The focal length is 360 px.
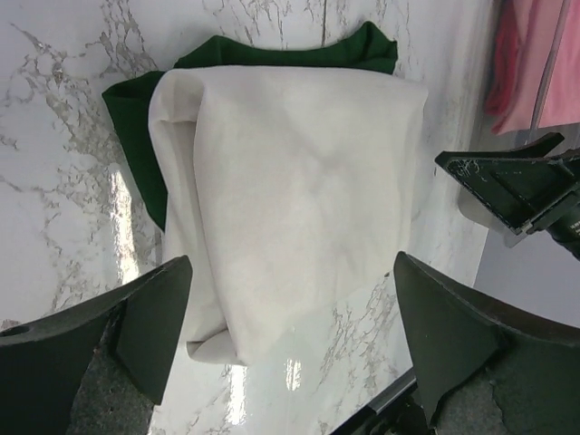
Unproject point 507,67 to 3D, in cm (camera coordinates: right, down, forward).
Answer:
(28.2, -20.1, 46.5)

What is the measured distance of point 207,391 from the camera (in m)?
0.306

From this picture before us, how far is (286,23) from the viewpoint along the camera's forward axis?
0.832ft

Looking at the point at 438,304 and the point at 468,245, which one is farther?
the point at 468,245

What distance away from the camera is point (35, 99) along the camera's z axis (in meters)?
0.171

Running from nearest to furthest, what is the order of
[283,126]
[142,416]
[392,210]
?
[142,416] → [283,126] → [392,210]

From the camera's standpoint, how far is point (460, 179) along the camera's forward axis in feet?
1.008

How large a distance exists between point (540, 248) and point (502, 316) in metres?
0.752

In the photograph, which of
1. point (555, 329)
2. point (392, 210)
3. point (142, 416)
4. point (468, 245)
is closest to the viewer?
point (555, 329)

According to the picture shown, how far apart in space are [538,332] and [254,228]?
0.532 feet

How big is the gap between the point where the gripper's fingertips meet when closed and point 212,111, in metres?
0.087

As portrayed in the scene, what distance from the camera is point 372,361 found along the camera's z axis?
0.513 meters

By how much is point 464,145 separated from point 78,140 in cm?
48.7

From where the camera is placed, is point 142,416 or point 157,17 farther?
point 157,17

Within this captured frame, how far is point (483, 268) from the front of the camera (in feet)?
2.554

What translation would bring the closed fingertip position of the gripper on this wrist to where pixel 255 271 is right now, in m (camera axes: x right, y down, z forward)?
(-0.023, 0.014, 0.071)

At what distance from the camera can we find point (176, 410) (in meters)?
0.289

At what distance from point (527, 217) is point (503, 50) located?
0.940 feet

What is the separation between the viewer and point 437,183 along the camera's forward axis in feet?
1.594

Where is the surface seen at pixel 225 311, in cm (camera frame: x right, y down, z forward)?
(-4.2, 5.5, 21.2)

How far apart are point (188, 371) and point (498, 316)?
263mm

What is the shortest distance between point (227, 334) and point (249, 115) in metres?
0.153

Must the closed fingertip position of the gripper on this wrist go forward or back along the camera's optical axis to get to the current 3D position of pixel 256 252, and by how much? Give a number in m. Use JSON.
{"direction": "forward", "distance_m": 0.069}

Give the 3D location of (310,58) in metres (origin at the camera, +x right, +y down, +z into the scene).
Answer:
(0.012, -0.122, 0.269)

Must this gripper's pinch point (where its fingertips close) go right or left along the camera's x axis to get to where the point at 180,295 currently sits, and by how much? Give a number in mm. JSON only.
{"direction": "left", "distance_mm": 42}

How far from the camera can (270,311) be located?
23.7cm

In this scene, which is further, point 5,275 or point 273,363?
point 273,363
